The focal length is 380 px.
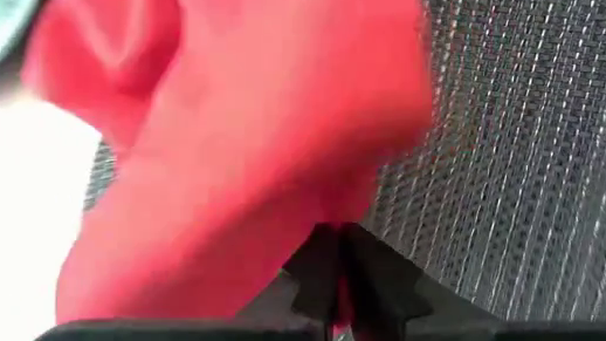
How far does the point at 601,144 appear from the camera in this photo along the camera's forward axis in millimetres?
153

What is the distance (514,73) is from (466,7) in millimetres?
38

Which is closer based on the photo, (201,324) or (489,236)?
(201,324)

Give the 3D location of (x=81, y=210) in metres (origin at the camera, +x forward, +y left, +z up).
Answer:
(0.251, 0.148, -0.027)

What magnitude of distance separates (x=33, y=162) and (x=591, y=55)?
0.337 metres

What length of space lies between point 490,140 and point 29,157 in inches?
11.80

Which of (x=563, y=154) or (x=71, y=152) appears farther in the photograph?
(x=71, y=152)

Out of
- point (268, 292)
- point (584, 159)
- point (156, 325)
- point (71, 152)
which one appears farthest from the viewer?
point (71, 152)

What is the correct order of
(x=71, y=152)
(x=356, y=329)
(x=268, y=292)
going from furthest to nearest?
(x=71, y=152), (x=356, y=329), (x=268, y=292)

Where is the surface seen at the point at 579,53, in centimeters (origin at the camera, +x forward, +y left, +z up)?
(15.8, -11.6, 4.9)

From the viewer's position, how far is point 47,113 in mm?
268

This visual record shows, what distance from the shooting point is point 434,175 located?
175mm

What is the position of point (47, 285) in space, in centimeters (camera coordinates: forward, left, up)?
(25.9, 17.7, -7.9)

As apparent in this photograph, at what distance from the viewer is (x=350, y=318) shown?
0.305 feet

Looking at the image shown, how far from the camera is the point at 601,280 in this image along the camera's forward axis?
0.150 m

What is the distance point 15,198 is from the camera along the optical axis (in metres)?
0.275

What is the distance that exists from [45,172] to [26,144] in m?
0.029

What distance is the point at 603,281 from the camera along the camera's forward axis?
150mm

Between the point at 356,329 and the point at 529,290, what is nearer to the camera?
the point at 356,329

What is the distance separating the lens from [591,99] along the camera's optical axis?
0.155 metres

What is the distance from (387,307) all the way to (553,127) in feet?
0.454

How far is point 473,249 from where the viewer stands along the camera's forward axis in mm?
167

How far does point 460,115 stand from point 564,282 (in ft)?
0.270
